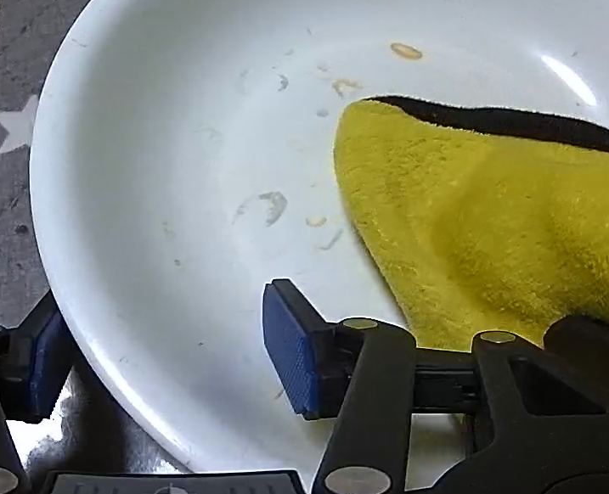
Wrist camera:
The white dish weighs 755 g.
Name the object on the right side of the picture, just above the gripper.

It is a fuzzy yellow cloth with a dark edge.

If I'm looking through this camera, how far away is the glossy white shallow bowl near (387, 15), in m?

Looks like 0.230 m.

Looking at this photo, is the surface at (346, 469) or the surface at (339, 58) farther from where the picture was taken?

My answer is the surface at (339, 58).

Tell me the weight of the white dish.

755 g

I need to know: is the surface at (266, 218) nearer the camera than the surface at (508, 80) is?

yes

Please tell me whether the bright yellow fluffy cloth near (557, 236) or the surface at (341, 76) is farther from the camera.

The surface at (341, 76).

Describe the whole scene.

A white, round dish with small food-like residue and smudges sits on a grey surface. A fuzzy yellow cloth with a dark edge lies in it on the right. Black gripper fingers with blue pads reach in from the bottom of the view.

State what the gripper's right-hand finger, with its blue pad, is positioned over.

The white dish

